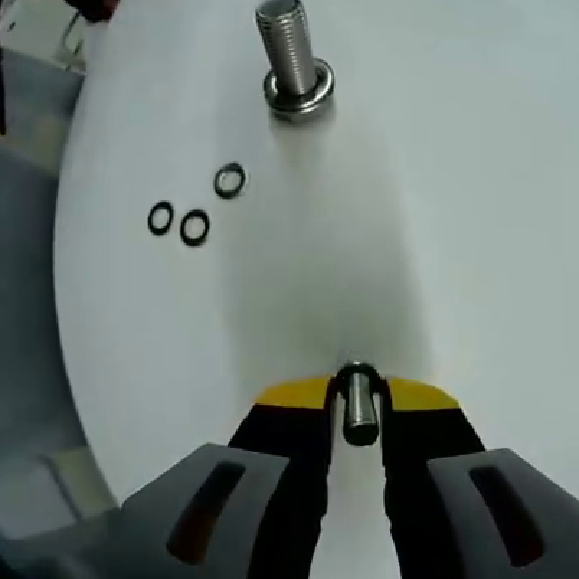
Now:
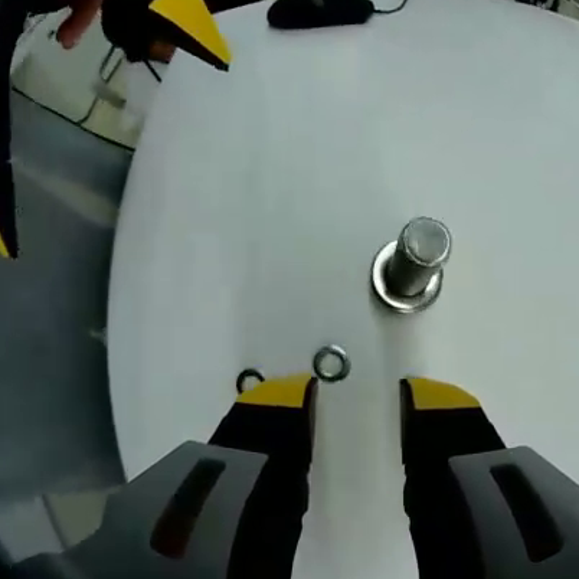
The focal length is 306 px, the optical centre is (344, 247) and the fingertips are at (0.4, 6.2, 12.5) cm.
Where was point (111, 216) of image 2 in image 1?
[57, 153]
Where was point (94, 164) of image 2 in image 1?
[49, 95]
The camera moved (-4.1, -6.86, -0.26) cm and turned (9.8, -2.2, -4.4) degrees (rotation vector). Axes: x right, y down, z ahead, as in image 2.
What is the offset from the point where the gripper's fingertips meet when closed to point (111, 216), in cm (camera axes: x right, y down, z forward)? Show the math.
Same point in image 1: (57, 153)
Lens distortion: too large to triangulate
Depth ≈ 19.7 cm
Right of the camera ≈ -19.1 cm
Down from the camera ≈ -2.5 cm
From the fingertips = (right, down, depth) - fingertips = (-19.1, -2.5, 19.7) - (0.4, 6.2, 12.5) = (-19.5, -8.7, 7.2) cm
Between the fingers? no
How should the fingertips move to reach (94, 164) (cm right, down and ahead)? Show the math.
Same point in image 1: (49, 95)
Lens distortion: too large to triangulate
Depth ≈ 18.5 cm
Right of the camera ≈ -20.9 cm
Down from the camera ≈ -6.9 cm
From the fingertips = (right, down, depth) - fingertips = (-20.9, -6.9, 18.5) - (0.4, 6.2, 12.5) = (-21.3, -13.1, 6.0) cm
Between the fingers? no
